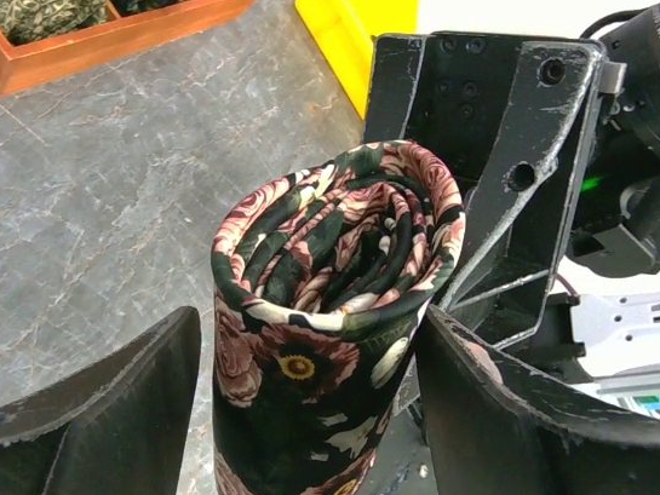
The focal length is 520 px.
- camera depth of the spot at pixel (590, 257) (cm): 28
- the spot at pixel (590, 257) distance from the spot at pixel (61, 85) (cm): 36
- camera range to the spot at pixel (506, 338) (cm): 19
